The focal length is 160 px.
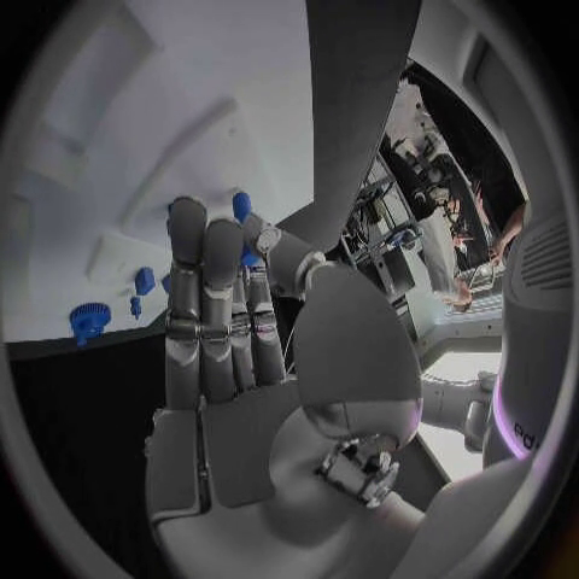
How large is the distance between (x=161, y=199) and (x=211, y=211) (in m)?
0.05

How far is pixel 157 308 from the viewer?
0.24m

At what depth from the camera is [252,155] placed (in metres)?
0.11

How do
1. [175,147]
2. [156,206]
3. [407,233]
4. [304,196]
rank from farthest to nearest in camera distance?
1. [407,233]
2. [304,196]
3. [156,206]
4. [175,147]

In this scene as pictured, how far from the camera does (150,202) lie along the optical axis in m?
0.09

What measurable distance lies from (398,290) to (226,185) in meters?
1.35

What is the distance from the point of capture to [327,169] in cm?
17.7

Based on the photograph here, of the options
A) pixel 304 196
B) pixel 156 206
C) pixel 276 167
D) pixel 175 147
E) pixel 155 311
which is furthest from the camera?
pixel 155 311

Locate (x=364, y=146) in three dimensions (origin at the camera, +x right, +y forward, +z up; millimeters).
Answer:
(99, 160, 144)

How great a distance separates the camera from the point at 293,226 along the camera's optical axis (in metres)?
0.27

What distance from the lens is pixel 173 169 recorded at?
7.8 cm

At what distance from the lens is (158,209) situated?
0.09 meters

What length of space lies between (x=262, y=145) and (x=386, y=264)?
1.29m

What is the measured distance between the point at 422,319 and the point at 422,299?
1.173ft

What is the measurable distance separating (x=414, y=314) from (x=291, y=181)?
395.9 centimetres

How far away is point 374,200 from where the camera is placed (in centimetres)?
109.4

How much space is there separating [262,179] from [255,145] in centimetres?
3.5

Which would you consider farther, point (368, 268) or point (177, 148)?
point (368, 268)

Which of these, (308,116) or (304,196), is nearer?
(308,116)

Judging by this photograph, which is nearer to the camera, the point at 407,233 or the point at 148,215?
the point at 148,215

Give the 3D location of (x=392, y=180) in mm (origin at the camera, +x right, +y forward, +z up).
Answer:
(829, 993, 680)

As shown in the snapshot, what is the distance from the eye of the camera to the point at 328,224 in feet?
1.17

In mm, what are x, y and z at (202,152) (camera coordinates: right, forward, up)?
(-55, 82, 71)
